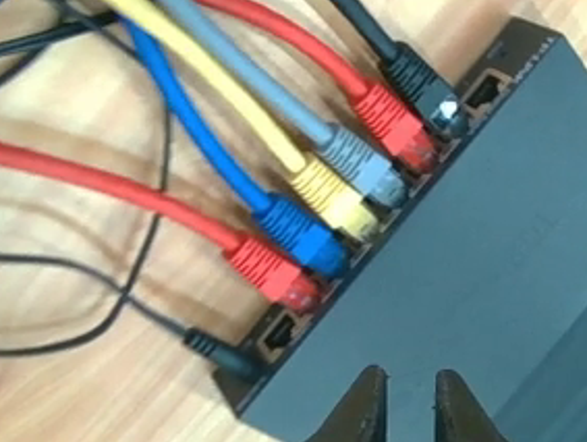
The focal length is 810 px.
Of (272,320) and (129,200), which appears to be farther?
(272,320)

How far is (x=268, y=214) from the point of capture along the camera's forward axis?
0.797 ft

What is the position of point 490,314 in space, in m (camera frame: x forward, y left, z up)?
(0.285, -0.071, -0.034)

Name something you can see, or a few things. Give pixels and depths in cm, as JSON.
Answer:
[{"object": "switch", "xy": [536, 237], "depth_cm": 27.9}]

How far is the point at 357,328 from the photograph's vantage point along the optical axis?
0.263m

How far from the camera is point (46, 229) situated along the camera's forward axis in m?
0.236

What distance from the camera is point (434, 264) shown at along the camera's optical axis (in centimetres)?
26.5

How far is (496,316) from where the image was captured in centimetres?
28.7

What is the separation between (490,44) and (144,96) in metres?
0.114

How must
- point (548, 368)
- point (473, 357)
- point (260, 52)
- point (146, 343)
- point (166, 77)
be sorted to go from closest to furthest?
point (166, 77)
point (260, 52)
point (146, 343)
point (473, 357)
point (548, 368)

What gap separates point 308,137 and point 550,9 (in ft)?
0.323

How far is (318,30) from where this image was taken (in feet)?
0.797

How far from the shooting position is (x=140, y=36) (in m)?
0.211

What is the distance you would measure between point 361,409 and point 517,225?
17.0 cm

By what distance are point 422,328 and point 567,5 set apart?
0.403 ft

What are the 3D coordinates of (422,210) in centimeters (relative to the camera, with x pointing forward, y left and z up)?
(25.4, -4.1, 0.3)

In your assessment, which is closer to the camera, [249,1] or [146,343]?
[249,1]

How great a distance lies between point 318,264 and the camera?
256 millimetres
